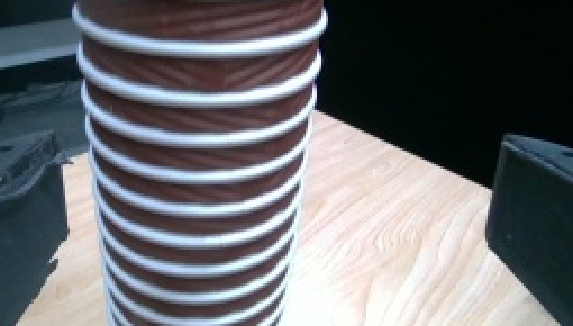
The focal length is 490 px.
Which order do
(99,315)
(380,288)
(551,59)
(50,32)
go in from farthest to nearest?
(50,32)
(551,59)
(380,288)
(99,315)

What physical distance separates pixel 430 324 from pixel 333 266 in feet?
0.283

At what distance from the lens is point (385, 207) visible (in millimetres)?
515

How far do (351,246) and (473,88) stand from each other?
102.6cm

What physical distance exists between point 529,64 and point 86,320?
1197 mm

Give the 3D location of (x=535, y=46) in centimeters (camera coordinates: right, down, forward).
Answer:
(58.5, -27.9, 120.6)

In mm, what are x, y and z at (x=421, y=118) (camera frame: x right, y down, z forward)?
(390, -135, 1482)

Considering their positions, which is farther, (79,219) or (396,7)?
(396,7)

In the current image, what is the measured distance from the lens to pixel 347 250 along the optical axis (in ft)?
1.490

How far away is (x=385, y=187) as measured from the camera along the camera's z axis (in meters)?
0.547

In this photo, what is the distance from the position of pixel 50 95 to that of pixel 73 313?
1.898 m

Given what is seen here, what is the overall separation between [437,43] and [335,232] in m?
1.035

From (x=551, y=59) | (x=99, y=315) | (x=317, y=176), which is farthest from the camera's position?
(x=551, y=59)

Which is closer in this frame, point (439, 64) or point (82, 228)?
point (82, 228)

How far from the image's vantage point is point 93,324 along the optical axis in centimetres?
35.2

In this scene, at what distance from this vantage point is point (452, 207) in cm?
52.9

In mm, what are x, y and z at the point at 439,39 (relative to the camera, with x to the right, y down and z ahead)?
(408, -336, 1350)

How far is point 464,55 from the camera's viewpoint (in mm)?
1328

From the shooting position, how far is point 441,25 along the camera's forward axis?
4.371 ft

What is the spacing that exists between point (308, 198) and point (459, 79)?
0.992m

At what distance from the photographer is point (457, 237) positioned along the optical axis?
49.0cm

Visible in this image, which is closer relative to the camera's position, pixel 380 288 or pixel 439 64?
pixel 380 288

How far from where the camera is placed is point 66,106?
192.5cm
